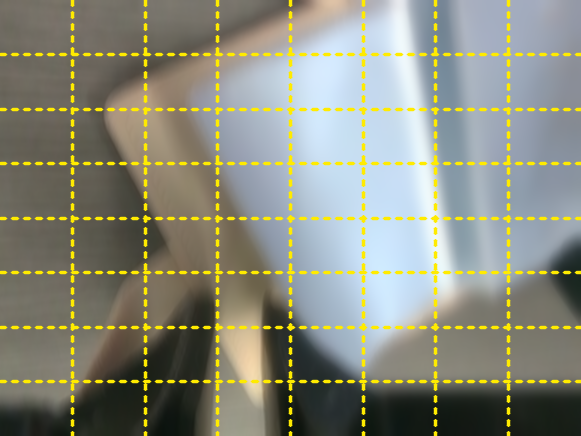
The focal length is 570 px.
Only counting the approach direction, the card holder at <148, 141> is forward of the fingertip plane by 18 mm.
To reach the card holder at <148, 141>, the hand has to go left.
